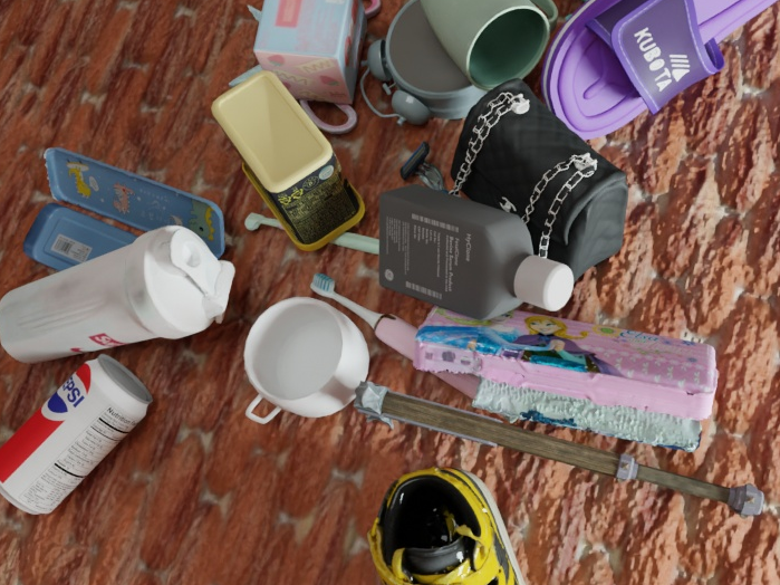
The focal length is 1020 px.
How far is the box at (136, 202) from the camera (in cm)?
97.0
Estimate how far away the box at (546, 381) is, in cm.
80.8
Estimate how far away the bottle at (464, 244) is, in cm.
81.3
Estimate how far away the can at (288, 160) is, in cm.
90.8
